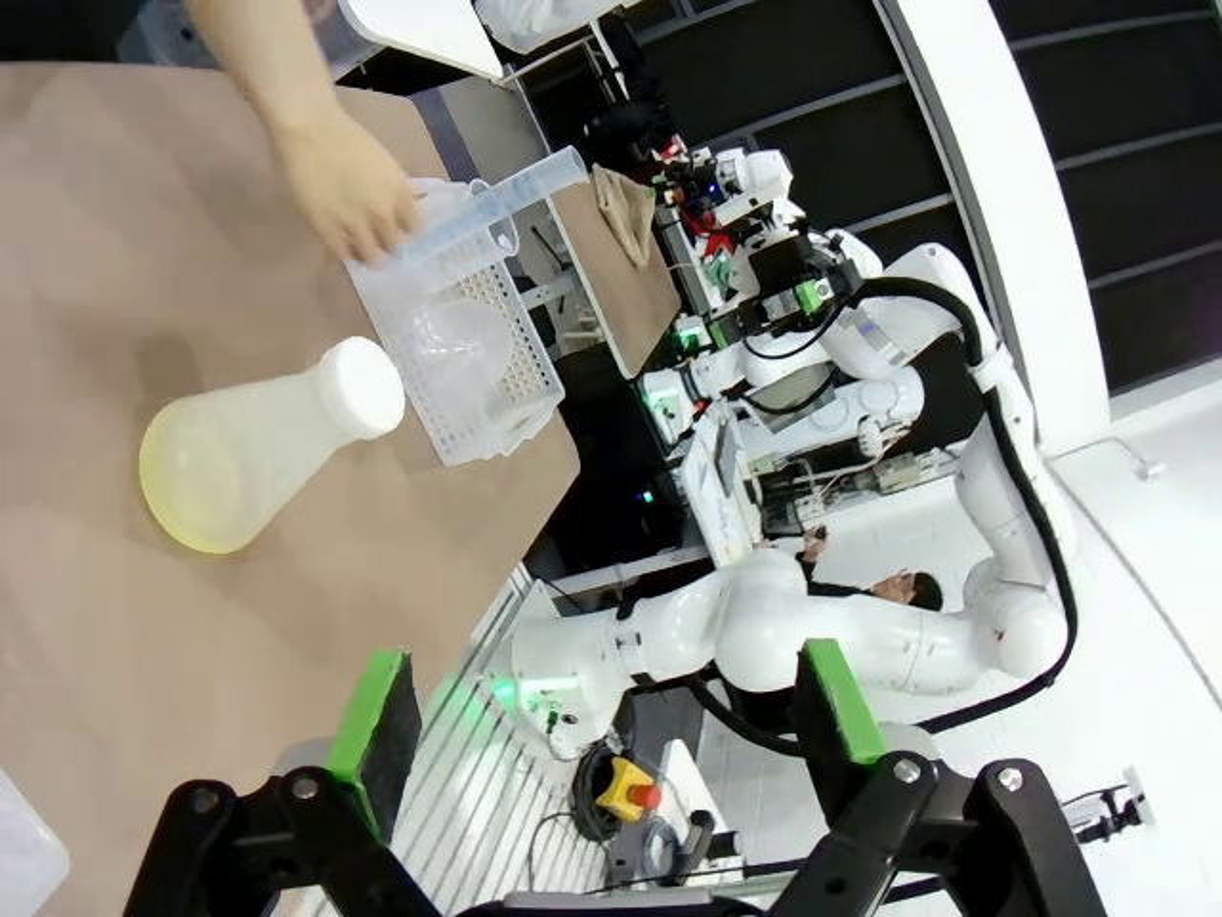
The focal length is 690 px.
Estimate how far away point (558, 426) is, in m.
0.97
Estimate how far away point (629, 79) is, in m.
3.88
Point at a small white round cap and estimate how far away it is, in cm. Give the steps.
Location: (358, 377)
Edge pixels: (339, 344), (384, 433)
Size in pixels = sqrt((384 - 339)^2 + (433 - 344)^2) = 100 px
True size: about 5.1 cm
Distance = focal length * true size / size in pixels = 690 * 5.1 / 100 = 35.2 cm
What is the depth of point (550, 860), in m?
0.83
